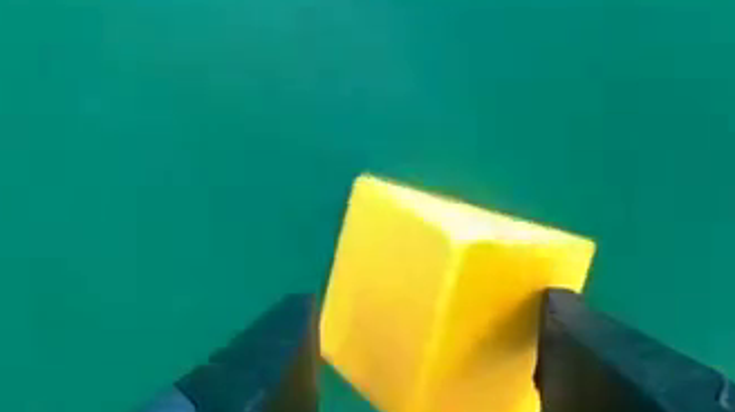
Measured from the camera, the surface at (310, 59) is 5 inches away.
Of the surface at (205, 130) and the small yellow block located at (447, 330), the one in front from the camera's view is the small yellow block located at (447, 330).
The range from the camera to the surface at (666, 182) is 4 inches.
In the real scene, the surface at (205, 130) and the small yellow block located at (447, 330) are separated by 2 inches, point to point.
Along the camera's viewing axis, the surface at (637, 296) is 4 inches out.
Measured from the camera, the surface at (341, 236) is 5 inches away.
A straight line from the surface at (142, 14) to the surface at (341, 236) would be 2 inches long.
